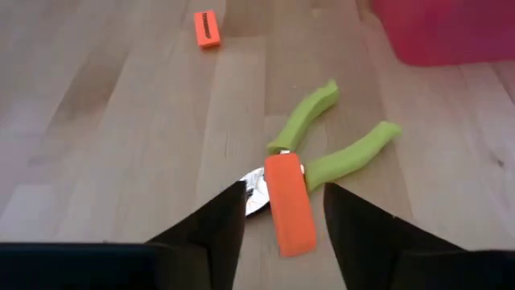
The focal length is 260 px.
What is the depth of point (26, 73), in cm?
26.5
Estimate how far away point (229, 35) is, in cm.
27.0
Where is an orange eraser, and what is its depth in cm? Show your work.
Position in the image: (294, 222)
Edges: (280, 154), (300, 254)
Apparent size = √((300 − 280)² + (254 − 154)²) = 102 px
True size ≈ 6.0 cm
Distance = focal length × true size ÷ apparent size = 260 × 6.0 ÷ 102 = 15.3 cm
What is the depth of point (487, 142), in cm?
18.4
